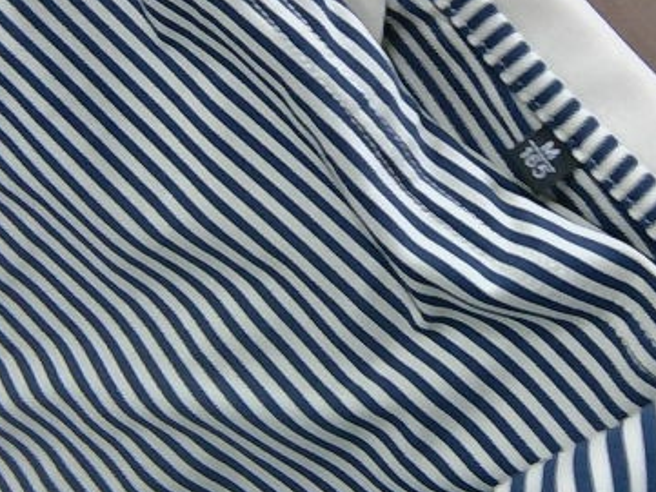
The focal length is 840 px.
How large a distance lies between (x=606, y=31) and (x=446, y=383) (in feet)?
0.323

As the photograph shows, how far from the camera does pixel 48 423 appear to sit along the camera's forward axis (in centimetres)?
25.4

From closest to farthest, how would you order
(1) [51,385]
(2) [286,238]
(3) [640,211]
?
(3) [640,211] → (2) [286,238] → (1) [51,385]

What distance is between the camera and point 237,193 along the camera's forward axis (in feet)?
0.752

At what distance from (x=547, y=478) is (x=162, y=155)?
131 millimetres

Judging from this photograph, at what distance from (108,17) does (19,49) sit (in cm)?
2.9

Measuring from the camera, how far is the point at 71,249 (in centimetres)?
25.0

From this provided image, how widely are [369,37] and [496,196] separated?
0.052 m

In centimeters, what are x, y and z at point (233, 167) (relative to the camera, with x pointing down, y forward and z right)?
(-2.1, 22.9, -2.6)

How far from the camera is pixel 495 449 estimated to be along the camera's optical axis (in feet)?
0.701

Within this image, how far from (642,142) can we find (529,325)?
54 millimetres

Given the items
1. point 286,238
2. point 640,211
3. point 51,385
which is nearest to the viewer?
point 640,211

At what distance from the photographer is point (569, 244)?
0.202 m

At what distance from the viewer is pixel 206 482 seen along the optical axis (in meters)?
0.245

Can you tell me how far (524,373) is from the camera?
0.692 feet

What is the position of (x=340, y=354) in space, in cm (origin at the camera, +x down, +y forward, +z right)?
(2.9, 22.7, 0.4)

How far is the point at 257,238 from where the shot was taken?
0.231 m

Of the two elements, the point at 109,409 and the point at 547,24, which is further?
the point at 109,409

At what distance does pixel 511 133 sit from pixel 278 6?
6.8 centimetres

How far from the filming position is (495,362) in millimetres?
214

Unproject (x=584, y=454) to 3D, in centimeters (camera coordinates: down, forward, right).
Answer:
(4.8, 19.2, 5.8)

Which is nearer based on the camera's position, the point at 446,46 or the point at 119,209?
the point at 446,46
